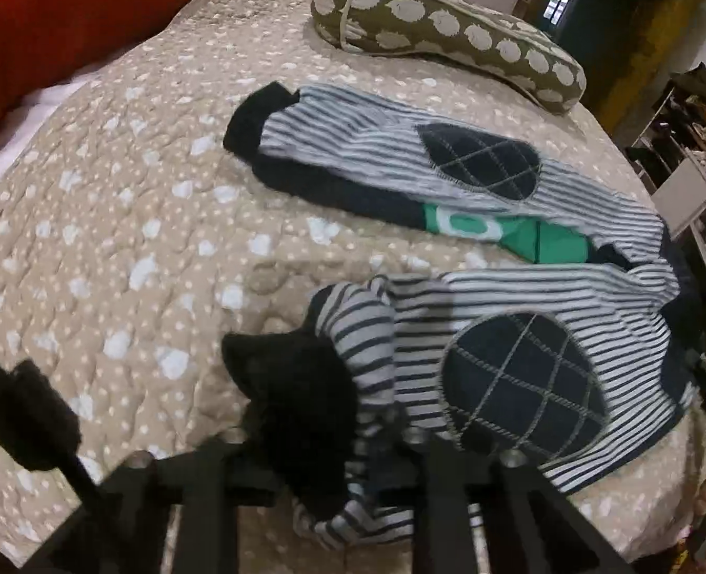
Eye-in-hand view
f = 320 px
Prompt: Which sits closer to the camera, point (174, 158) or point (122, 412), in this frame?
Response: Point (122, 412), I think.

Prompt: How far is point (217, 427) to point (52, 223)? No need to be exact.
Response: Close to 15 cm.

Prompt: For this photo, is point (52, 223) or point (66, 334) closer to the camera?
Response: Point (66, 334) is closer.

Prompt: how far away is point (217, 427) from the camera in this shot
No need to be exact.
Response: Around 11 cm.

